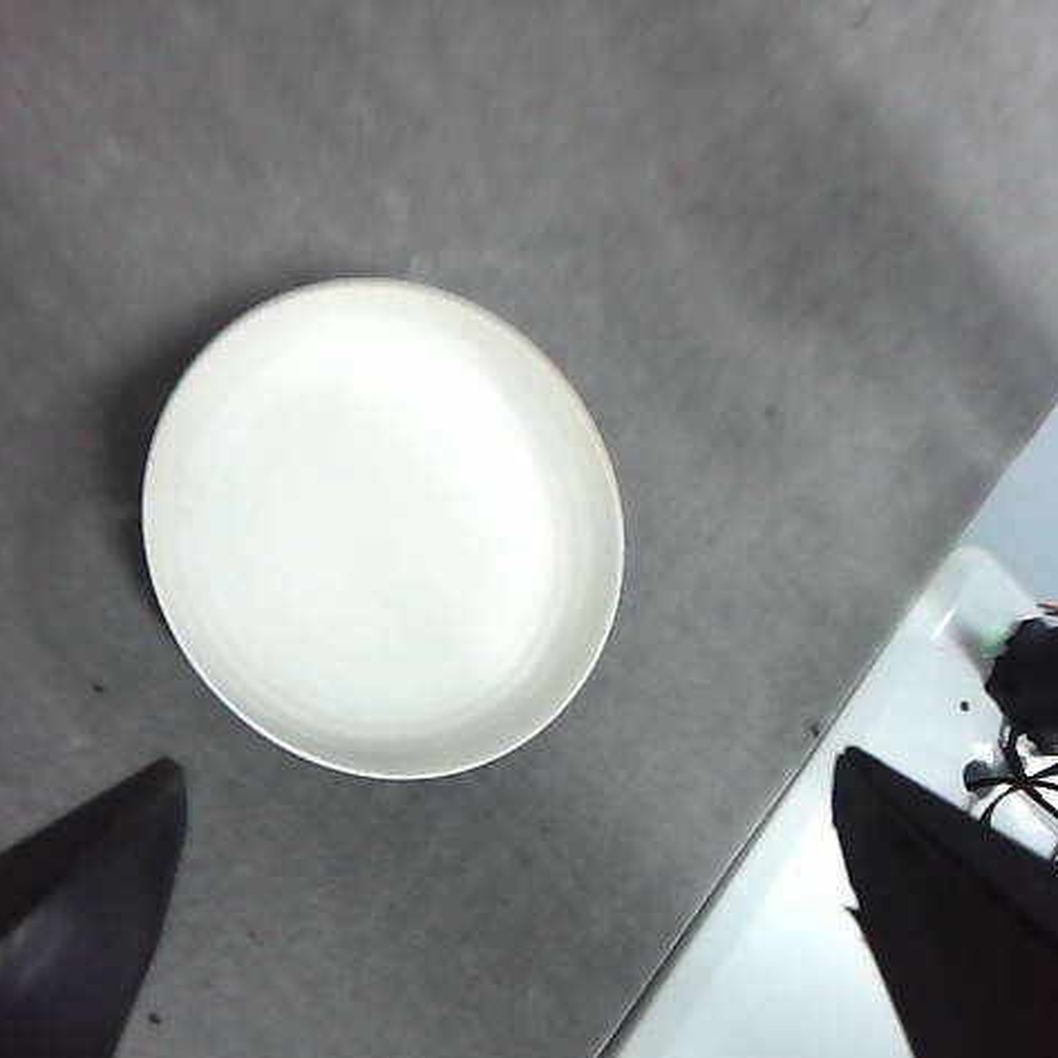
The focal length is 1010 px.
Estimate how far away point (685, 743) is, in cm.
47.5
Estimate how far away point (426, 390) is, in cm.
44.7
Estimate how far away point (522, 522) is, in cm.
45.6
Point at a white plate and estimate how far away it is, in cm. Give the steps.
Location: (385, 537)
Opposite edges: (383, 280), (383, 777)
Apparent span = 777 - 280 = 497 px
Actual span ≈ 20.5 cm
Depth = focal length * actual span / apparent span = 1010 * 20.5 / 497 = 41.7 cm
